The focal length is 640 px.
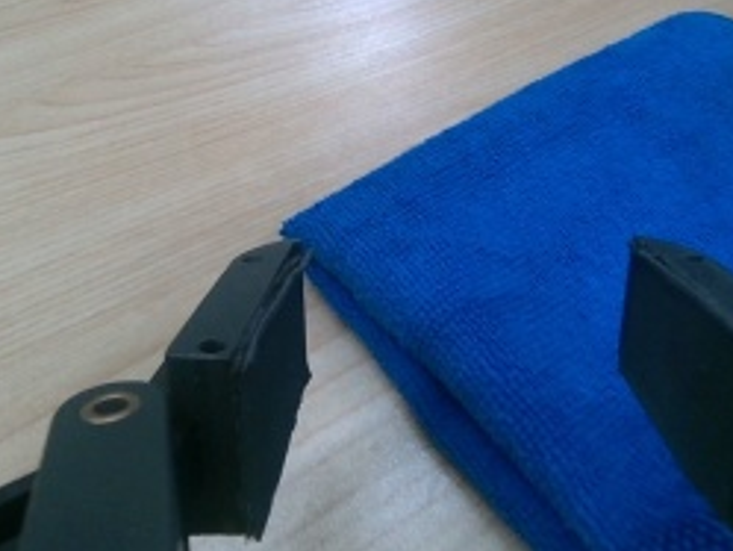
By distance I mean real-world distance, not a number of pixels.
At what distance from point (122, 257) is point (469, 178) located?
0.09m

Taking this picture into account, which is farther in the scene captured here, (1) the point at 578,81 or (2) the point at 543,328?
(1) the point at 578,81

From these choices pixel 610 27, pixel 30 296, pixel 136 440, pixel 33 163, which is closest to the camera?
pixel 136 440

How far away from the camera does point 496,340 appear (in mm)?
133

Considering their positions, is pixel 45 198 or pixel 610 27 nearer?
pixel 45 198

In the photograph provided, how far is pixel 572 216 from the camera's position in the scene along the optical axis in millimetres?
154

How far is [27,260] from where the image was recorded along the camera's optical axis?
0.17 meters

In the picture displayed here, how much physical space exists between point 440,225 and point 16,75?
0.510 ft

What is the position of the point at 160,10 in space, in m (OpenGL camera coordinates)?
(-0.074, 0.096, -0.232)

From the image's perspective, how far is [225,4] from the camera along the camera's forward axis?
0.767 ft

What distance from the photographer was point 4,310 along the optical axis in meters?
0.16

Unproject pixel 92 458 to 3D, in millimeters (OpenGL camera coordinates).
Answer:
(-26, -17, -63)

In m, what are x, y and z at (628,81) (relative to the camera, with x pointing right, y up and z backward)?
(0.074, 0.055, -0.174)

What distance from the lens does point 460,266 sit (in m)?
0.14

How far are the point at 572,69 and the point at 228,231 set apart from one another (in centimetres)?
10.8

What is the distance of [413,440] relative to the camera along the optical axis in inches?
5.62

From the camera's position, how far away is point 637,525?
0.302 feet

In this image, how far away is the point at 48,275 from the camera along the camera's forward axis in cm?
16.8

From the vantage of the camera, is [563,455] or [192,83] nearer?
[563,455]

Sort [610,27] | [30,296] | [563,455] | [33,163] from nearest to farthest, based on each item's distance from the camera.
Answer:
[563,455] < [30,296] < [33,163] < [610,27]

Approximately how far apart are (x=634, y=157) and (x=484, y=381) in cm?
8.0

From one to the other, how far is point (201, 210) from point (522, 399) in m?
0.11

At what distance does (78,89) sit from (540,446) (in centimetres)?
18.2
